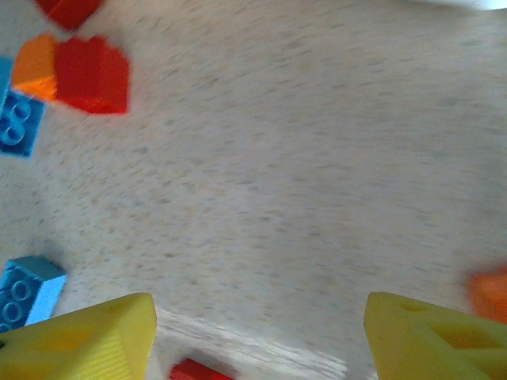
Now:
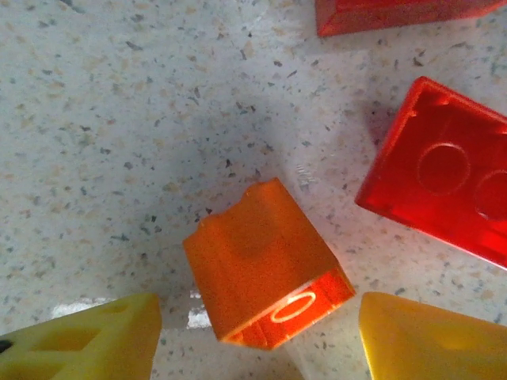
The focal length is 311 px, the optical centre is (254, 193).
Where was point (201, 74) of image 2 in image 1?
[493, 205]
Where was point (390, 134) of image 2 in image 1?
out of view
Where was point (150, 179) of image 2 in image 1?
[448, 246]
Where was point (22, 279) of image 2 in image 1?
[361, 273]
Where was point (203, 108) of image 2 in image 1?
[489, 220]
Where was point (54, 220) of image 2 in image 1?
[390, 250]
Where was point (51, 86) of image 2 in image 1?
[416, 189]
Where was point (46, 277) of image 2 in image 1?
[373, 276]
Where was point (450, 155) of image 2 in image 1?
out of view
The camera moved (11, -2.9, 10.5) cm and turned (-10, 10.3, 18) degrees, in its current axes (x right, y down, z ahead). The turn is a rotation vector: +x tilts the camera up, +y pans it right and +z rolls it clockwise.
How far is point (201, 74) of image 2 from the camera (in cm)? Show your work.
Same point in image 1: (493, 205)
Lens distortion: small
With the camera's turn undone = (493, 205) rotated by (10, -10.3, -18) degrees = (405, 92)
Shift in x = 405 - 201 = 204 px
Pixels from centre = 405 - 254 = 151 px
Depth = (focal length * move right - pixels from centre * move ahead) / shift = (311 * 11 - 151 * 10.5) / 204 = (3421 - 1585.5) / 204 = 1835.5 / 204 = 9.0 cm
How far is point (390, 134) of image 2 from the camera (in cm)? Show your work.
Same point in image 1: out of view, so can't triangulate
Depth ~ 7.0 cm
